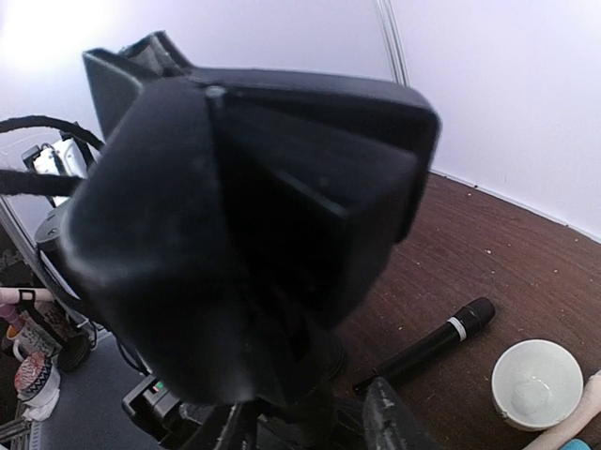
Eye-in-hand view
Prompt: From the jaws, how far left or right is the black microphone?
Response: 167 millimeters to the right

Prompt: Looking down the gripper's axis, how far ahead of the tips is the black microphone?
Response: 231 millimeters

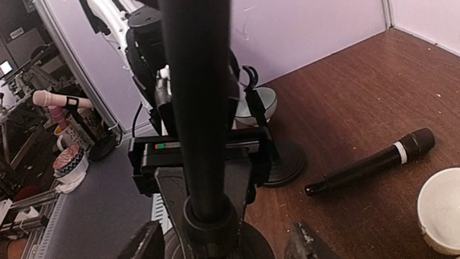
Prompt: From the jaws, how far left or right is the black microphone?
Response: 232 millimeters to the right

Prompt: Looking down the gripper's axis, how far ahead of the tips is the black microphone?
Response: 219 millimeters

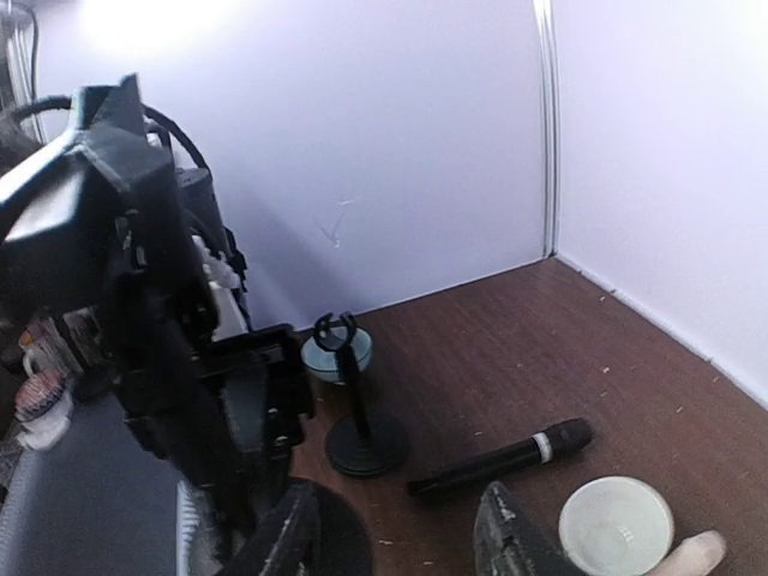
Prompt: From the jaws, how far left or right is the pale blue bowl located at x=337, y=355?
Response: 58 millimeters to the left

Prompt: Looking down the gripper's axis, how far ahead of the tips is the pale blue bowl located at x=337, y=355?
Response: 299 millimeters

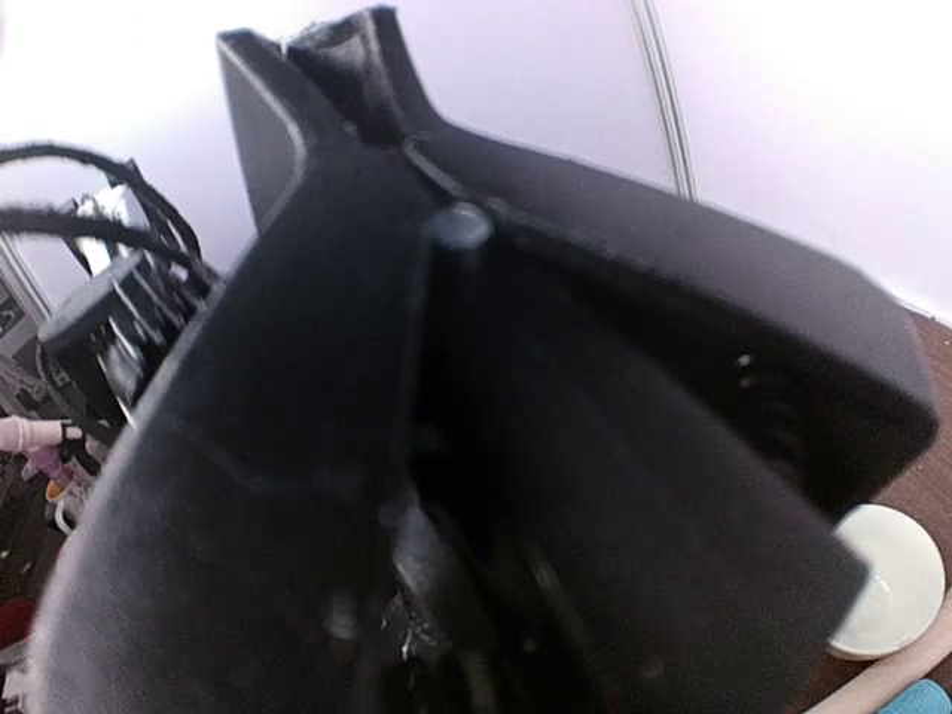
Prompt: From the jaws, how far left or right is the white bowl located at x=888, y=582?
Response: 298 millimeters to the right

Prompt: Looking down the gripper's axis, how far ahead of the tips is the white bowl located at x=888, y=582?
Response: 111 millimeters

